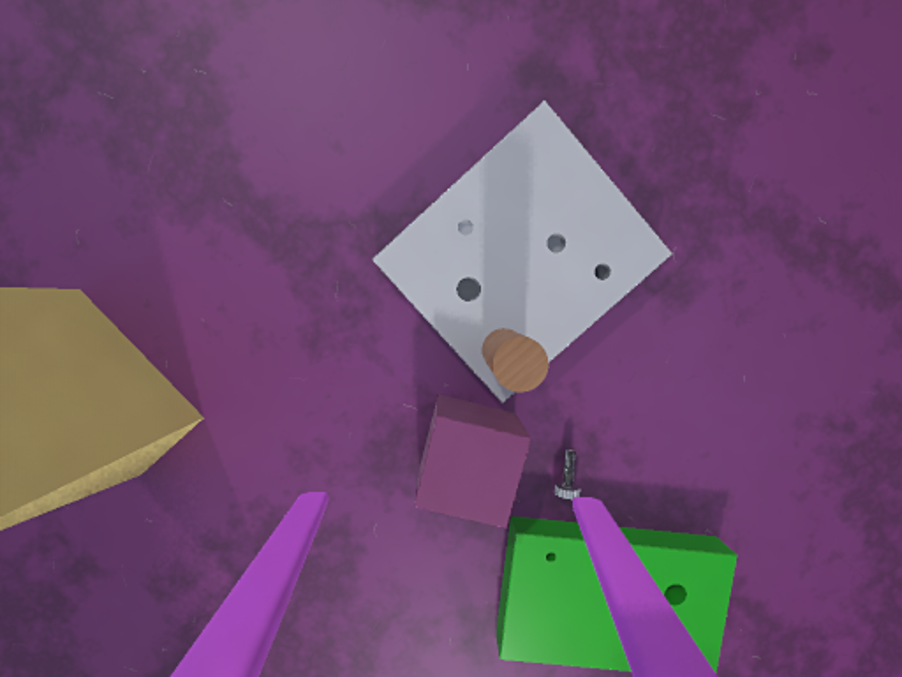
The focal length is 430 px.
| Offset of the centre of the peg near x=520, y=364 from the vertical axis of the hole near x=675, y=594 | 5.6 inches |
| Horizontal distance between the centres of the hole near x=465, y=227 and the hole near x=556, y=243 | 1.6 inches |
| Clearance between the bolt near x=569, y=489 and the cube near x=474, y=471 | 1.0 inches |
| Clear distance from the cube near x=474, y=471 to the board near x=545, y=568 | 0.7 inches |
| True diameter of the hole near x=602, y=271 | 0.3 inches |
